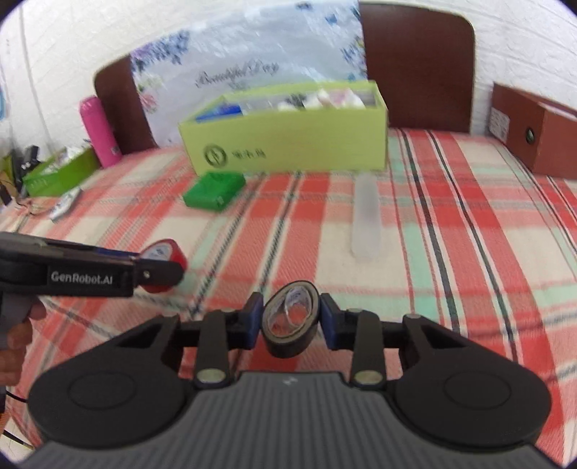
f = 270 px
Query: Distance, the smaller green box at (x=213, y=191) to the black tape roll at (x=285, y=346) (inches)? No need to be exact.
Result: 9in
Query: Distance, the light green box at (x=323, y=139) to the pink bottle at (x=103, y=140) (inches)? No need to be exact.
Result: 22in
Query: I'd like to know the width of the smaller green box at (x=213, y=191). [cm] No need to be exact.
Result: 6cm
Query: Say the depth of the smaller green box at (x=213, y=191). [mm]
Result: 312mm
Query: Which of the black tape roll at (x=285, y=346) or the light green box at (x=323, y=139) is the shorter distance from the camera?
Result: the black tape roll
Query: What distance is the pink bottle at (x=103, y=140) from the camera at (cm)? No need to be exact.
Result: 52cm
